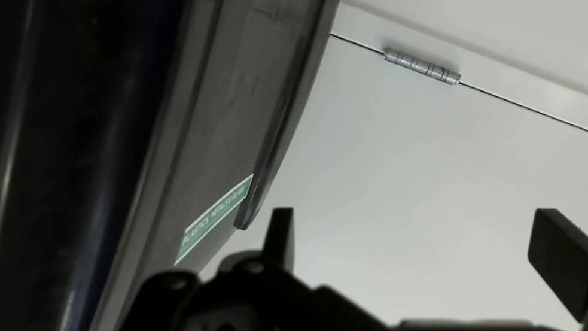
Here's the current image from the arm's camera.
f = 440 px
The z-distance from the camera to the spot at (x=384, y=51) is 666 mm.
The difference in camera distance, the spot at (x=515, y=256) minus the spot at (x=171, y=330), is 589 mm.
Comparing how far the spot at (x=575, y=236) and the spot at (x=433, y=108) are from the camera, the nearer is the spot at (x=575, y=236).
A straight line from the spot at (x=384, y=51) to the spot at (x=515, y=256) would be 391 mm long.
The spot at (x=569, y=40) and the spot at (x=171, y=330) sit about 710 mm from each other.
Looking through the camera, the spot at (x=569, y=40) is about 615 mm away.
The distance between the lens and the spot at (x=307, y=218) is 732 mm.
